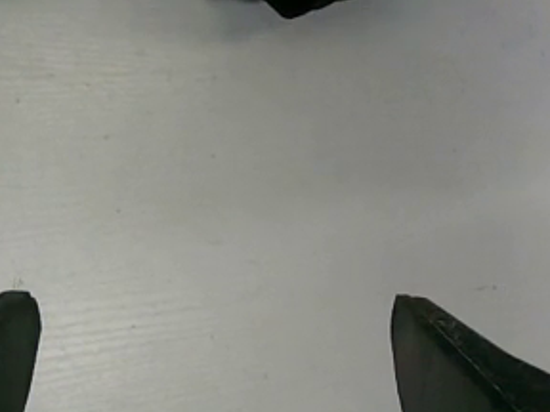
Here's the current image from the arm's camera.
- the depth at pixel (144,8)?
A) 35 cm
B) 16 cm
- A
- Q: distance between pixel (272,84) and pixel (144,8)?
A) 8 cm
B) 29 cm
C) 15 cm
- A
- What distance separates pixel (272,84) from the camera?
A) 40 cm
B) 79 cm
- A
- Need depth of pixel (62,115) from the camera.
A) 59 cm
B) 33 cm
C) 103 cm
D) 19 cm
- B
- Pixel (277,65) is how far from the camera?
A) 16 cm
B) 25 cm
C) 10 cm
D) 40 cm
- D
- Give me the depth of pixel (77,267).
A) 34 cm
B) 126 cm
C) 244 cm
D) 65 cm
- A
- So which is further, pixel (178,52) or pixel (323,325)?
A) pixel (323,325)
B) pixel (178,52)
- A
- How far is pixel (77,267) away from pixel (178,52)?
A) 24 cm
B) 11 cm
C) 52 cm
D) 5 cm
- B
